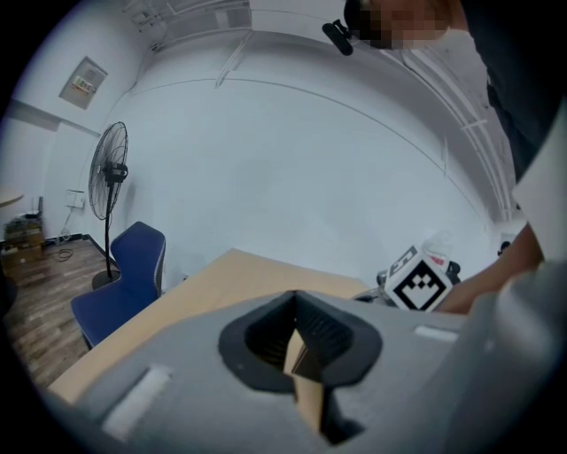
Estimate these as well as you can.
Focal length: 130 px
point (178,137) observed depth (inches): 31
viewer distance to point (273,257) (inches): 35
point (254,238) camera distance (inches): 35
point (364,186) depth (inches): 36
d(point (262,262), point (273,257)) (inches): 5
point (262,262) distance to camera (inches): 31
